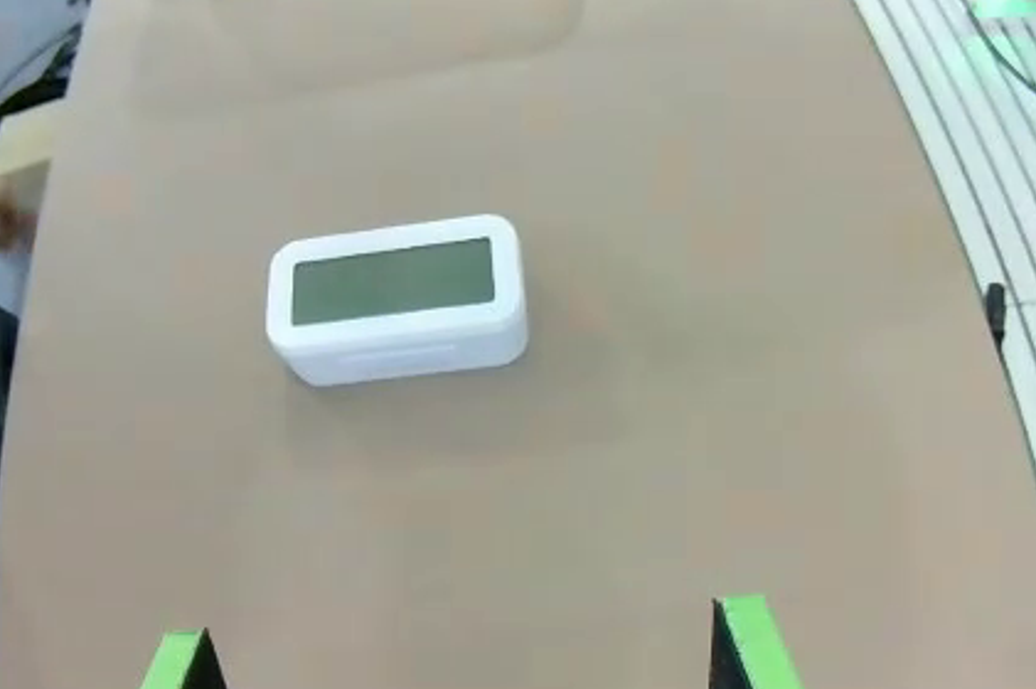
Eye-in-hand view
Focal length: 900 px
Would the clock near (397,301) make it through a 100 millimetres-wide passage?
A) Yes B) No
A)
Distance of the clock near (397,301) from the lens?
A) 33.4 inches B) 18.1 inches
B)
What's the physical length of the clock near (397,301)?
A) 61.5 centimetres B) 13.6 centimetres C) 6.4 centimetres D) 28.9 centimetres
B)
